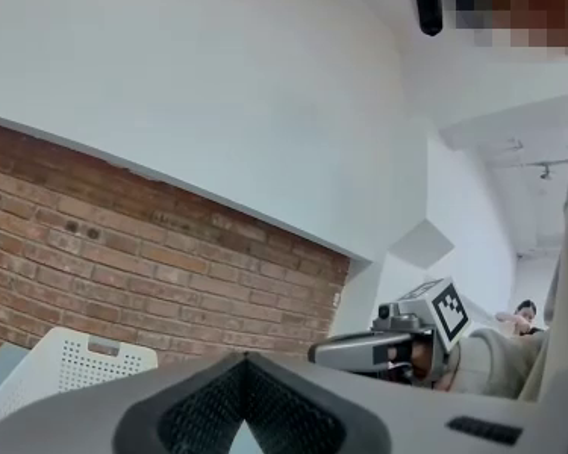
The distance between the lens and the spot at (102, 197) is 57.2 cm.
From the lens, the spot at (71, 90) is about 41.8 cm away.
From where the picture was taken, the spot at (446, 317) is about 22.1 cm away.
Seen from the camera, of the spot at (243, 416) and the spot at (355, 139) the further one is the spot at (355, 139).
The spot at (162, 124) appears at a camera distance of 56.1 cm.
